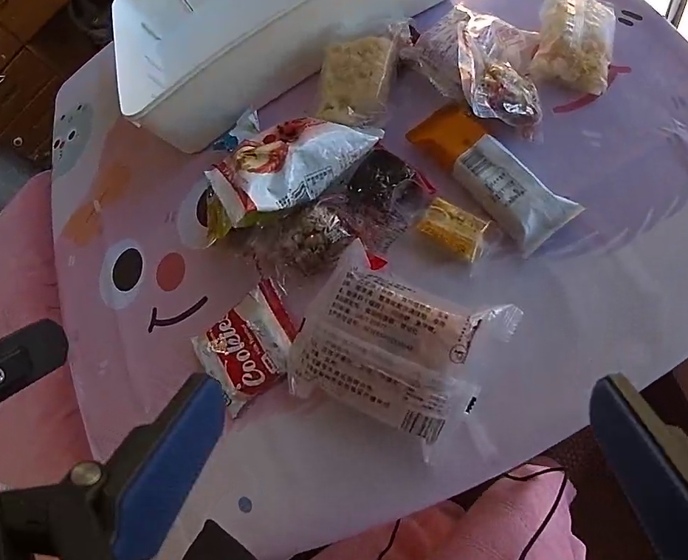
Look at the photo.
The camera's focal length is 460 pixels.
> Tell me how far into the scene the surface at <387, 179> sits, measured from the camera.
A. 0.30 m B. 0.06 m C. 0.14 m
A. 0.30 m
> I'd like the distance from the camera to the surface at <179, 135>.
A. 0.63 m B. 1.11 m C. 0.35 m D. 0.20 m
C. 0.35 m
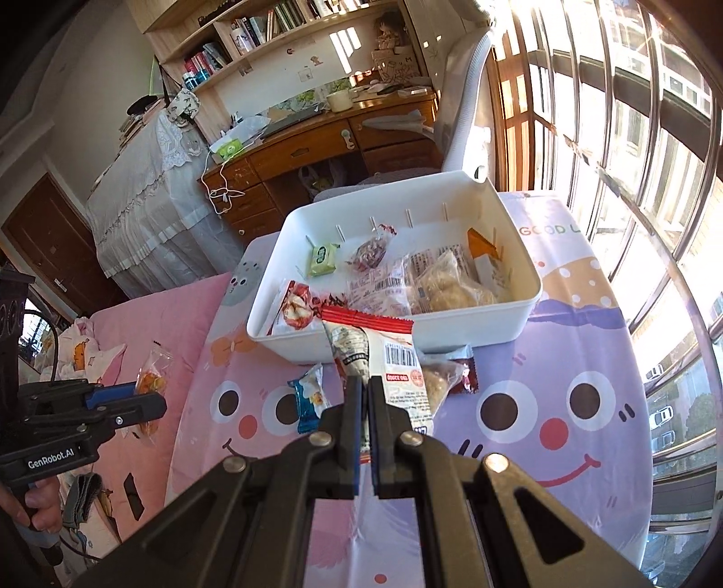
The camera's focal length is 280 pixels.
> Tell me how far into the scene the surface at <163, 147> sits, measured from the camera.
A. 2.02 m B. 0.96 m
B. 0.96 m
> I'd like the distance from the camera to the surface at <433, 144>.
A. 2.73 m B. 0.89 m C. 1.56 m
B. 0.89 m
